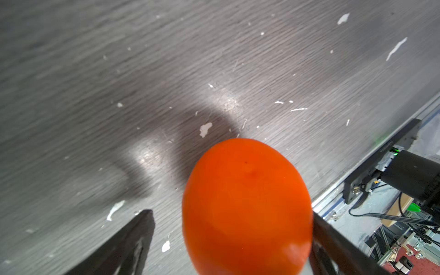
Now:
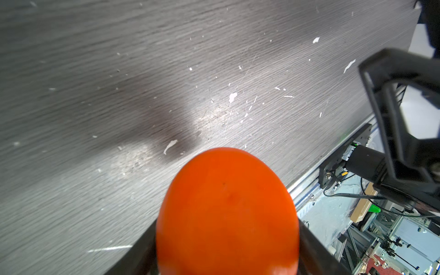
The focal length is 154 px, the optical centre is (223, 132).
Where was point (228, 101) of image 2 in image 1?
[200, 135]
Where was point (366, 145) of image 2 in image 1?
[411, 148]
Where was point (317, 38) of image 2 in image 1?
[346, 16]
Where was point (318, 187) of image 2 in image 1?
[342, 202]
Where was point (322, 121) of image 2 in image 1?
[349, 129]
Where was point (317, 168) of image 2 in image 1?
[342, 183]
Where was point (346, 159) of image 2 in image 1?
[382, 170]
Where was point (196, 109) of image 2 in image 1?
[146, 158]
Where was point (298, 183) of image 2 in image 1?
[316, 203]
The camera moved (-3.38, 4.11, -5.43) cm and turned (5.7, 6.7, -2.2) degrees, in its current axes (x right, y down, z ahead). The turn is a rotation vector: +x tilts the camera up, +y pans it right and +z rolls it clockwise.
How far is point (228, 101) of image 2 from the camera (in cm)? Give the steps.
Same point in image 1: (200, 135)
Lens distortion: small
Without the rotation = (200, 135) rotated by (-5.7, -6.7, 2.2) degrees = (181, 149)
Shift in y = 149 − 101 = 48 px
Pixels from centre = 149 − 132 = 17 px
Depth = (focal length × move down − pixels from centre × move ahead) / shift = (154 × 4.11 − 17 × (-5.43)) / 48 = (632.94 − (-92.31)) / 48 = 725.25 / 48 = 15.1 cm
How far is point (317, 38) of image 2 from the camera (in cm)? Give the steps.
Same point in image 1: (346, 16)
Lens distortion: small, but non-square pixels can throw off triangulation
Estimated depth ≈ 19.4 cm
